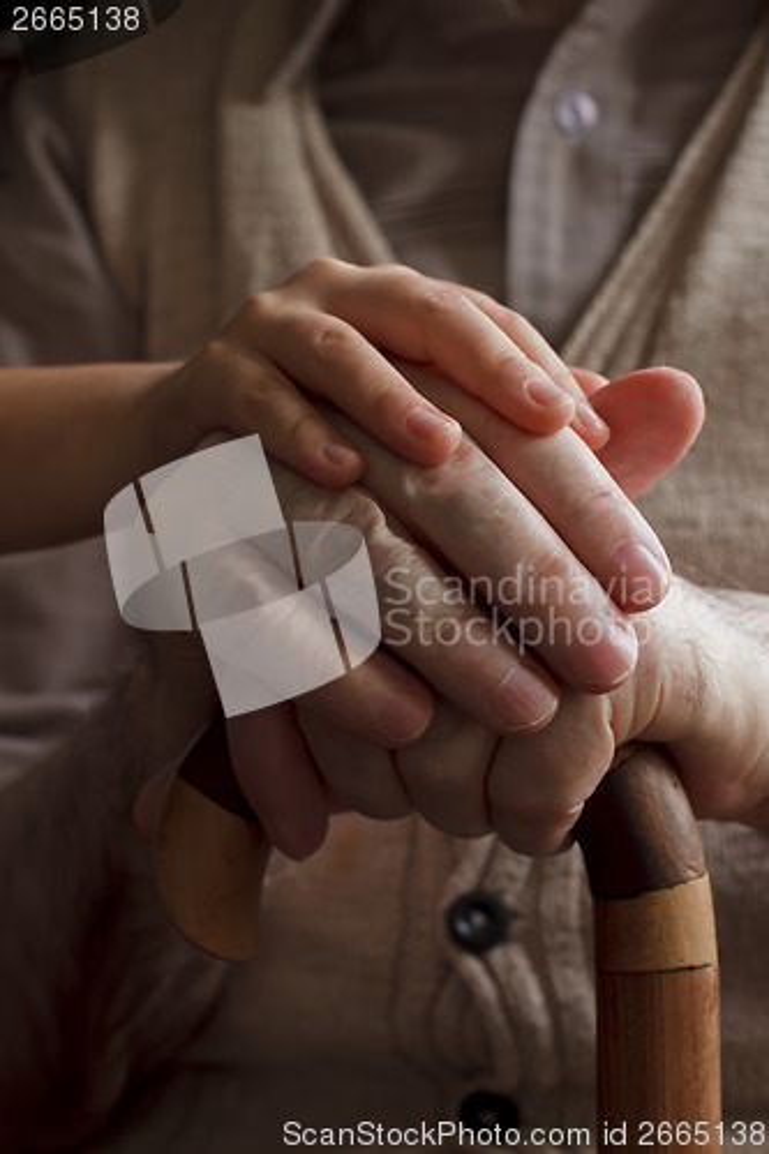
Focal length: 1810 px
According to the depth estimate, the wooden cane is 391 mm from the camera.
